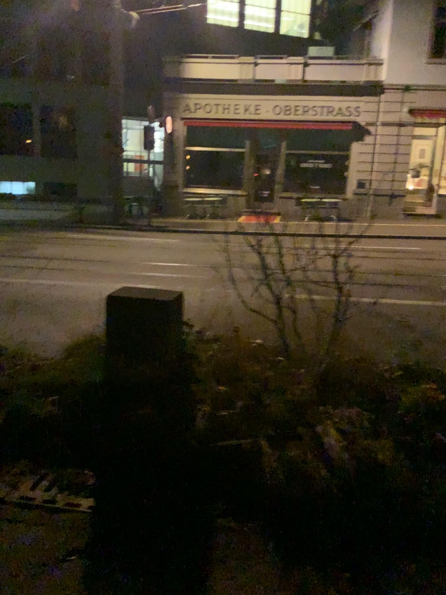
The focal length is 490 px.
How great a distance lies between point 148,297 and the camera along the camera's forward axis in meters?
2.95

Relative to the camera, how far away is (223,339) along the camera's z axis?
10.4 feet

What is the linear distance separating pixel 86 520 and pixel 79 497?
0.55 ft

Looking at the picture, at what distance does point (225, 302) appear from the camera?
9.73 feet

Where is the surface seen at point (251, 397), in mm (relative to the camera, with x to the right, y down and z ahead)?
(163, 601, 2777)

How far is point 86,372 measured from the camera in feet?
9.83

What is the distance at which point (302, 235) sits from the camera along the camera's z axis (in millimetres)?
2656

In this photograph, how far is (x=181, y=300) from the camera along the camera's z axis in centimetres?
301

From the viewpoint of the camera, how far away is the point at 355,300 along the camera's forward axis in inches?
117

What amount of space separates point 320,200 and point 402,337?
0.96 m

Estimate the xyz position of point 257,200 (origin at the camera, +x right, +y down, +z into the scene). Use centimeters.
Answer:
(22, -56, 305)

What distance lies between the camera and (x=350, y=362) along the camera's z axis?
2.98 metres

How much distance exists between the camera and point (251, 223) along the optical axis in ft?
8.66

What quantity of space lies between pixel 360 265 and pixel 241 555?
188 cm

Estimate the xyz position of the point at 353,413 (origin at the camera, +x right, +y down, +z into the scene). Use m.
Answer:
(0.69, 0.64, 2.57)
